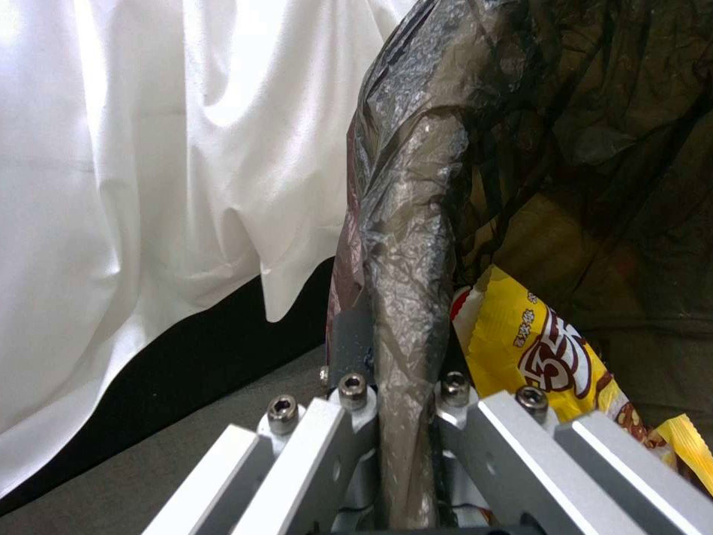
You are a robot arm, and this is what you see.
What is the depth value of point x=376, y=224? I'd say 11.6 cm.
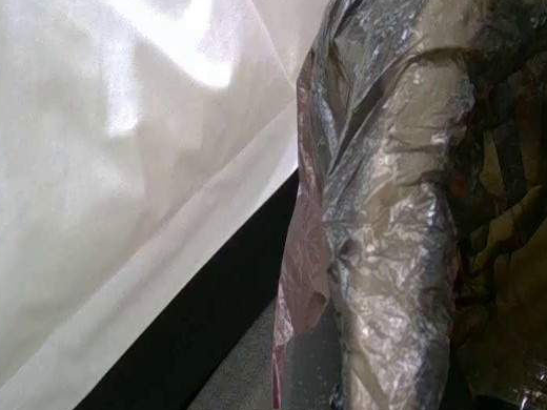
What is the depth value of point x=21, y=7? I'd say 26.5 cm.
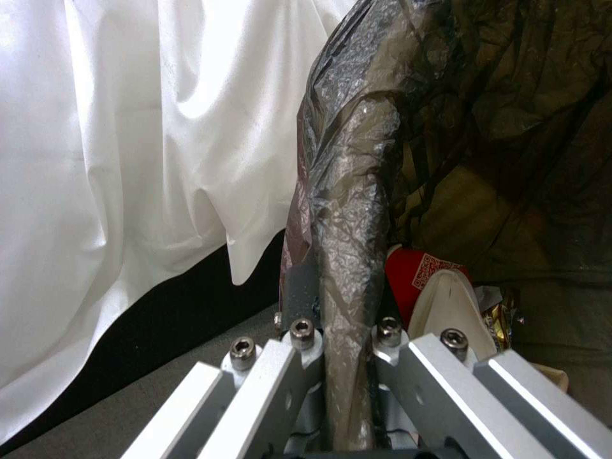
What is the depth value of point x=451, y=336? I'd say 9.6 cm.
